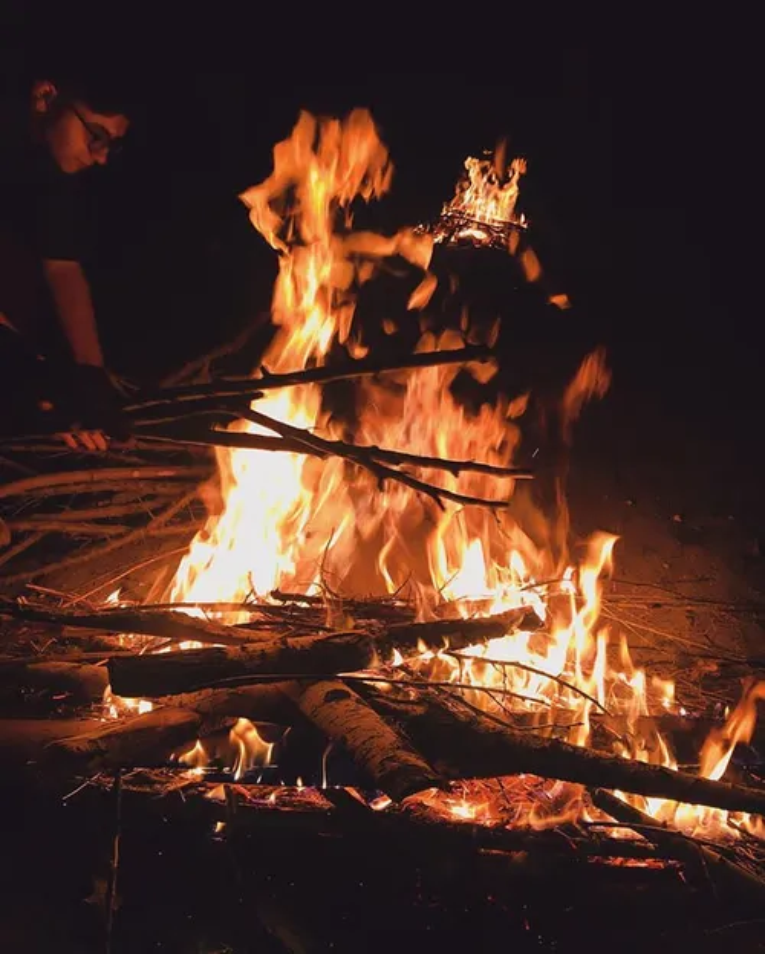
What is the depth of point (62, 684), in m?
2.93
